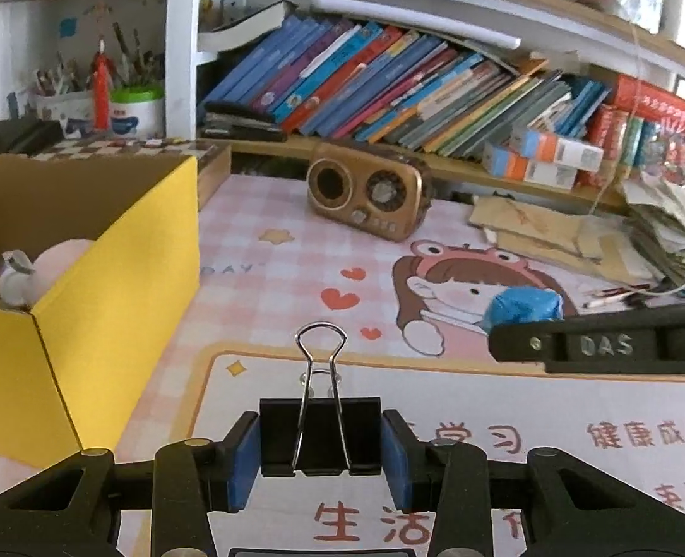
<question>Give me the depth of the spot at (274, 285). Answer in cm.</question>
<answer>40.9 cm</answer>
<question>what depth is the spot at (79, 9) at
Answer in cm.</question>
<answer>75.7 cm</answer>
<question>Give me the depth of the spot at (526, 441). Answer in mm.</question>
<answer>285 mm</answer>
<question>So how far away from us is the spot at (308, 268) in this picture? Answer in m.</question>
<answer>0.439 m</answer>
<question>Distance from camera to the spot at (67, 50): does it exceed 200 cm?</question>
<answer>no</answer>
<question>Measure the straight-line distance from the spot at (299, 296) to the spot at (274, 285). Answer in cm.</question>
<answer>2.7 cm</answer>
